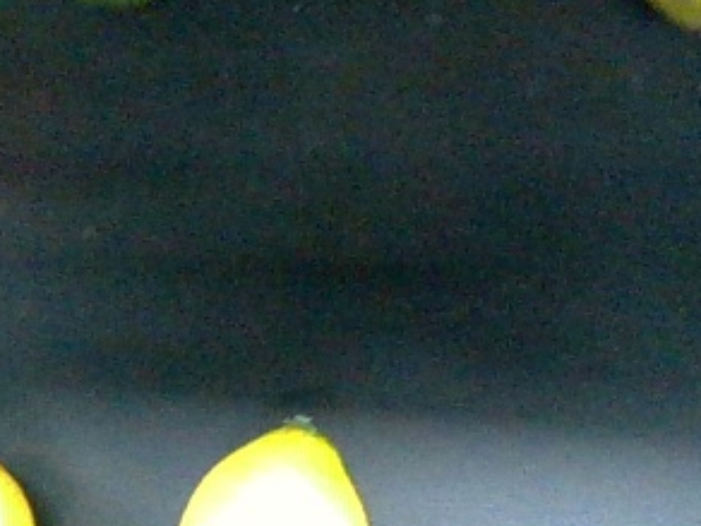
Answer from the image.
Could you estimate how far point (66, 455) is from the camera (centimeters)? 31 centimeters.
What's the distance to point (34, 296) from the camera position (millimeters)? 322 millimeters.
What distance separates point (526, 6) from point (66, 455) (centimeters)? 22 centimeters.
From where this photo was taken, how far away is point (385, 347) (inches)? 12 inches.
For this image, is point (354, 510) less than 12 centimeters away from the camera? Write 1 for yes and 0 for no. 0
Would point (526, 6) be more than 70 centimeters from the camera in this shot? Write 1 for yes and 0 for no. 0
